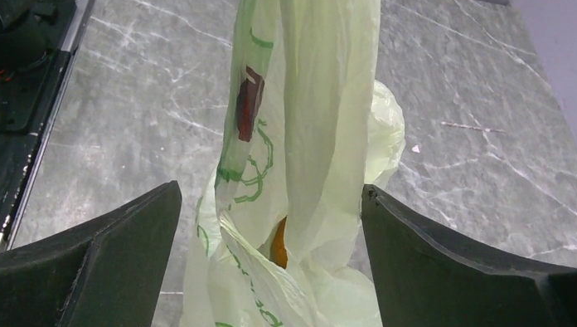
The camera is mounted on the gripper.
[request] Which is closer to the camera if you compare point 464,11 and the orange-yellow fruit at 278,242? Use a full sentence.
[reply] Out of point 464,11 and the orange-yellow fruit at 278,242, closest to the camera is the orange-yellow fruit at 278,242.
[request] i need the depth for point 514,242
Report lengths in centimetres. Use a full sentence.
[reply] The distance between the lens and point 514,242 is 44.5 cm.
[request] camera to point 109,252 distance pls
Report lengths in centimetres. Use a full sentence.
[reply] From the viewpoint of this photo, point 109,252 is 9.2 cm away.
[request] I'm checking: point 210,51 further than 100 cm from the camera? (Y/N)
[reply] N
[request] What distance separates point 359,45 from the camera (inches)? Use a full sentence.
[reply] From where the picture was taken, point 359,45 is about 4.5 in away.
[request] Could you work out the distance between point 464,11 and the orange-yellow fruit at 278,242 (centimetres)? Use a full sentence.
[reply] A string stretched from point 464,11 to the orange-yellow fruit at 278,242 would measure 63.0 cm.
